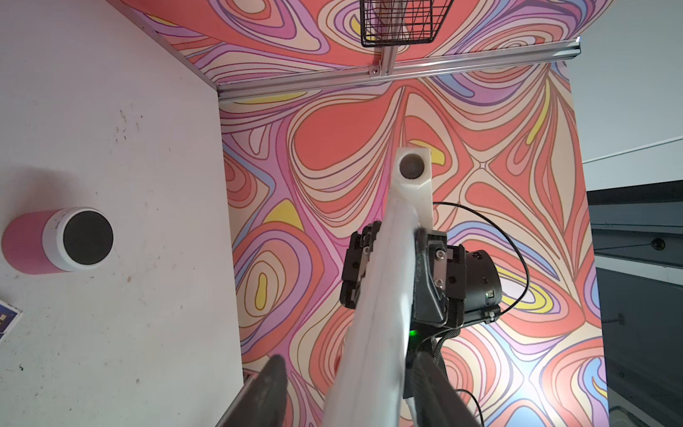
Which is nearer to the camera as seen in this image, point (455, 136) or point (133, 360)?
point (133, 360)

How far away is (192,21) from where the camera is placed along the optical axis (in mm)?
534

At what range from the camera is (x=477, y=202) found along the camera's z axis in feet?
2.400

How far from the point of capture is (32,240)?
0.271m

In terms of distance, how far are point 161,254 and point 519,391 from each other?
886 millimetres

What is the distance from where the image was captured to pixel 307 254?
76.7cm

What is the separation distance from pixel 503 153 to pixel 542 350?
0.490m

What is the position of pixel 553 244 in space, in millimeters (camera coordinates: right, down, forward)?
(551, 75, 711)

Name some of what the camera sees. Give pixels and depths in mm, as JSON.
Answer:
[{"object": "remote control", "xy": [380, 320], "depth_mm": 97}]

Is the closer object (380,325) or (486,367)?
(380,325)

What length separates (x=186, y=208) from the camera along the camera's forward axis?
0.555 metres

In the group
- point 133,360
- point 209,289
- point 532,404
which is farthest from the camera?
point 532,404

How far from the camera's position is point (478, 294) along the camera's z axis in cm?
28.1

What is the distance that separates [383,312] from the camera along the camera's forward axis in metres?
0.100

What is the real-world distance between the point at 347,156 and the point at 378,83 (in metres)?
0.206

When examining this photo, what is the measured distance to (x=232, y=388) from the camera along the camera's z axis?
0.667m

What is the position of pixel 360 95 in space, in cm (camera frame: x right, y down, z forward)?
(5.5, -30.2, 76.8)

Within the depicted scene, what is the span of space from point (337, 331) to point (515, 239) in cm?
52.2
